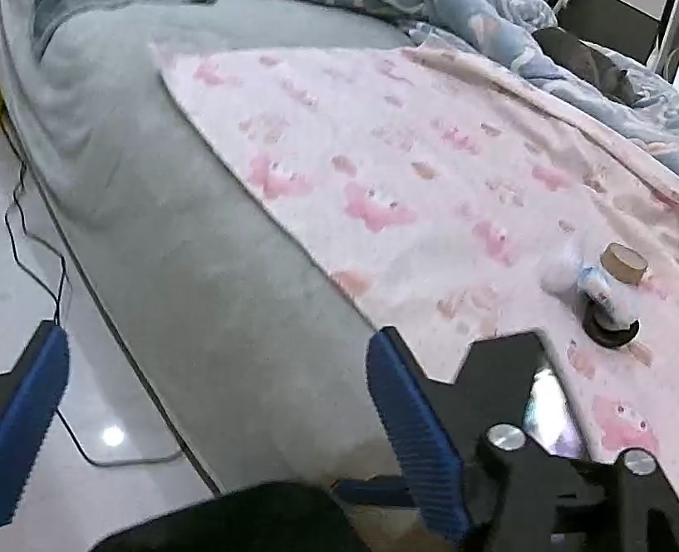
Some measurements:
(1) How far from the camera would you say the spot at pixel (120, 415) is? Use cm. Answer in JSON.
Solution: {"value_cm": 67.8}
(2) Camera distance of the spot at pixel (65, 175)? Use cm. Answer in JSON.
Solution: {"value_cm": 69.5}
(3) Is the spot at pixel (375, 547) nearer than 50 cm to the camera or not? Answer in JSON.
Solution: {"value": true}
(4) I want to know how far the spot at pixel (297, 518) is from the spot at pixel (65, 175). Use cm. Answer in JSON.
Solution: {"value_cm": 60.2}
(5) the depth at the spot at pixel (533, 245)? Use cm. Answer in JSON.
Solution: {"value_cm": 45.1}
(6) What's the camera's distance to the spot at pixel (317, 459)? Use cm. Answer in JSON.
Solution: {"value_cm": 38.1}
(7) I'm trying to tell which is farther from the camera, the spot at pixel (575, 446) or the spot at pixel (297, 518). Answer in JSON.
Solution: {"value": "spot at pixel (297, 518)"}
